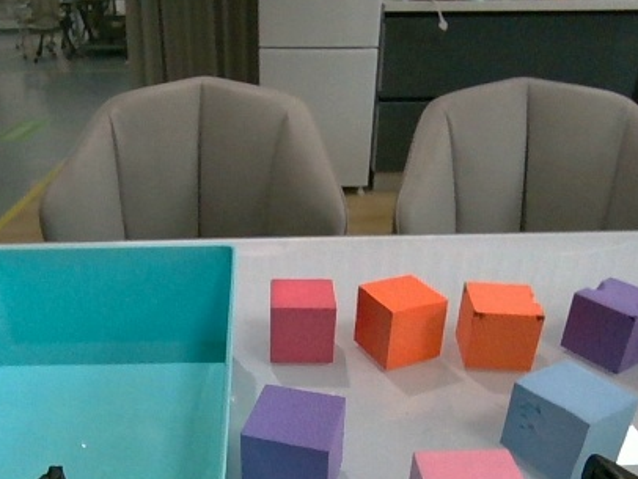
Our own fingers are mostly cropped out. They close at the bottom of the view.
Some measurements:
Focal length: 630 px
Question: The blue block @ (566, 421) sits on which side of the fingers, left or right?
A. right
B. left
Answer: A. right

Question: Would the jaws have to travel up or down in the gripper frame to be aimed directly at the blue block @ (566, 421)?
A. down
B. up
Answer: A. down

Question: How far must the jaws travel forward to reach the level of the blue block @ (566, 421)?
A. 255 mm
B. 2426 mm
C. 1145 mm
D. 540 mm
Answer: A. 255 mm

